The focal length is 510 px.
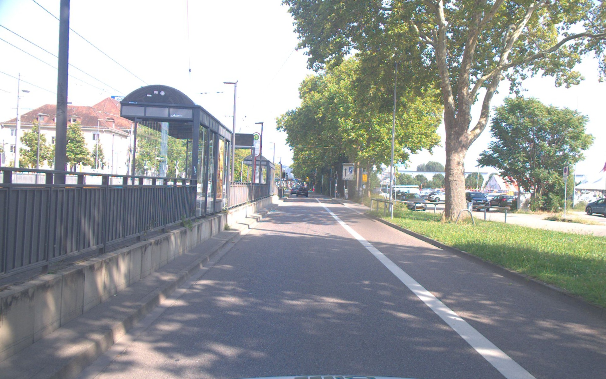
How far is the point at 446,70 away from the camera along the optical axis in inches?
914

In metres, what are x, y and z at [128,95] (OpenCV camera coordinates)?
(-4.14, -2.00, 11.74)

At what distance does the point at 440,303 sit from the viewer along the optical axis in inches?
262

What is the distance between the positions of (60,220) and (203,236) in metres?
6.97

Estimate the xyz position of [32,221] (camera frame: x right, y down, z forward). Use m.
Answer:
(-2.43, 0.30, 4.50)

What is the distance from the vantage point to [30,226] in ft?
14.6

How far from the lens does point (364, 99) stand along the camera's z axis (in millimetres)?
27113

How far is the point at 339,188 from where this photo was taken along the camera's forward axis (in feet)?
245

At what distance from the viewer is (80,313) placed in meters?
5.23

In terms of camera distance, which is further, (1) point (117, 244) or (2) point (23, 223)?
(1) point (117, 244)

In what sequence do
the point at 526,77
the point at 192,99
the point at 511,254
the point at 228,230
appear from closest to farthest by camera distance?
the point at 511,254, the point at 192,99, the point at 228,230, the point at 526,77

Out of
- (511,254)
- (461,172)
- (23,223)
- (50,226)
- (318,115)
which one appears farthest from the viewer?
(318,115)

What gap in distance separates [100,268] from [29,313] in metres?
1.49

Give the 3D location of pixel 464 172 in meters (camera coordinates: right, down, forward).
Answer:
(6.81, -0.58, 22.11)

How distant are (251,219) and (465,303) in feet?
46.8

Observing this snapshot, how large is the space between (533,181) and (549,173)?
246cm

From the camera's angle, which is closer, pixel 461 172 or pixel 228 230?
pixel 228 230

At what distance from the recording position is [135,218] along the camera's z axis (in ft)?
24.2

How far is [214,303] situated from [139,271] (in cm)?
142

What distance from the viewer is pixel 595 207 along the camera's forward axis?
43.7 m

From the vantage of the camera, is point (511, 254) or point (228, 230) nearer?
point (511, 254)

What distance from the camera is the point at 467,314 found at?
6.14m

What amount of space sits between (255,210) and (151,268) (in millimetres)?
17896
